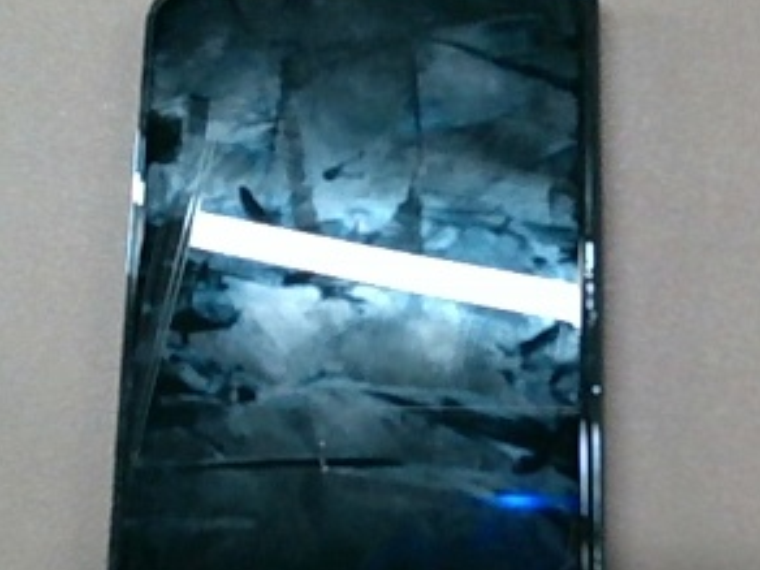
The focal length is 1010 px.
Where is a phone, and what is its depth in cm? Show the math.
Position in the image: (357, 365)
Endpoints: (118, 422), (602, 422)
Size in pixels = 602 − 118 = 484 px
Actual size ≈ 7.2 cm
Distance from the camera = focal length × actual size / size in pixels = 1010 × 7.2 / 484 = 15.0 cm
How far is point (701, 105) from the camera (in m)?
0.160
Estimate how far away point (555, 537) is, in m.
0.141
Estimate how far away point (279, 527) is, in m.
0.146
